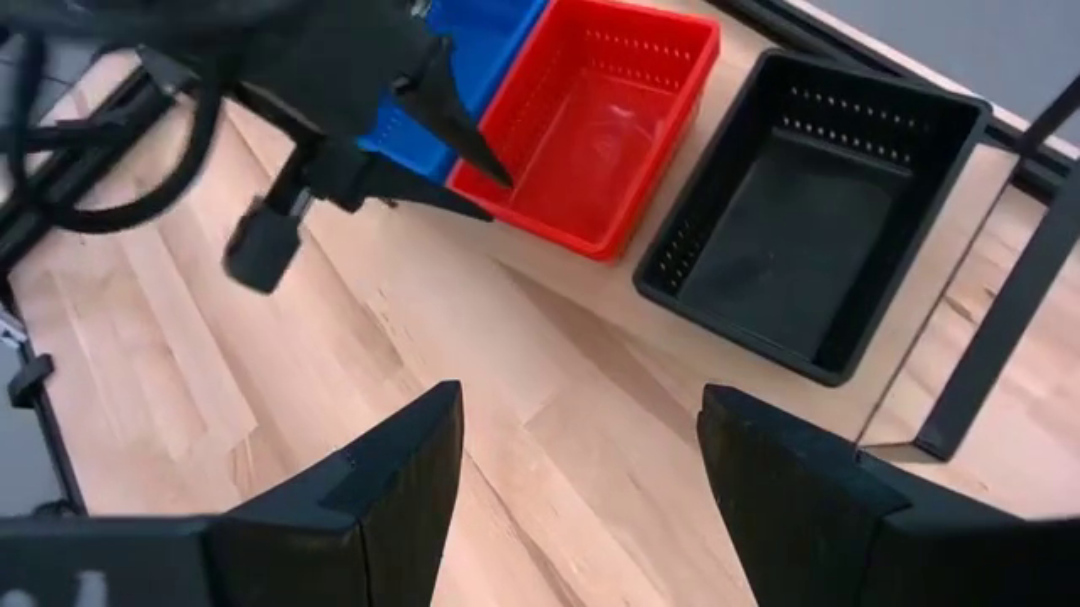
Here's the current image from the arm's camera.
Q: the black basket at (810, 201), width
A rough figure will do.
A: I'd put it at 12 cm.
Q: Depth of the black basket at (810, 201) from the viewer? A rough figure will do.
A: Somewhere near 33 cm.
